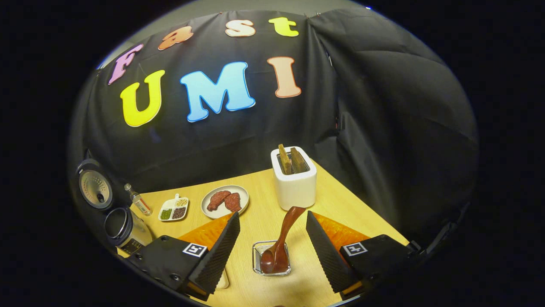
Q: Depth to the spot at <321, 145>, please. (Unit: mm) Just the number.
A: 926
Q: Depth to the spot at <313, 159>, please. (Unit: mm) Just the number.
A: 949
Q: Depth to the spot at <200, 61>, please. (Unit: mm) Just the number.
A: 503
